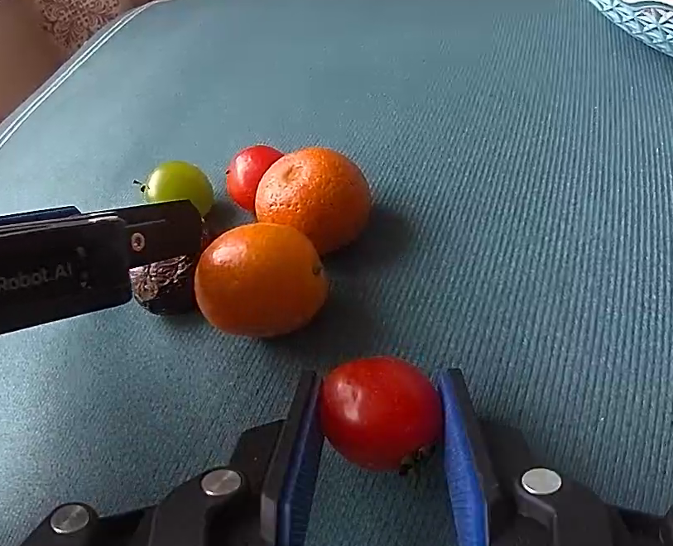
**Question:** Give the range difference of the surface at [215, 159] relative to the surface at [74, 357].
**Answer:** 5.7 cm farther.

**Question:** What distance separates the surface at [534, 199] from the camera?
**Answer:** I'd say 16.8 cm.

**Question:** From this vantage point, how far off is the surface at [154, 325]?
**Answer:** Approximately 18.6 cm.

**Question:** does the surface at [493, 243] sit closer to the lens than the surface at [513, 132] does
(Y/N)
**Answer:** Y.

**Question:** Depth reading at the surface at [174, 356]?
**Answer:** Looks like 17.3 cm.

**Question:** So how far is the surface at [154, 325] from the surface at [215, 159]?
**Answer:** Around 9.8 cm.

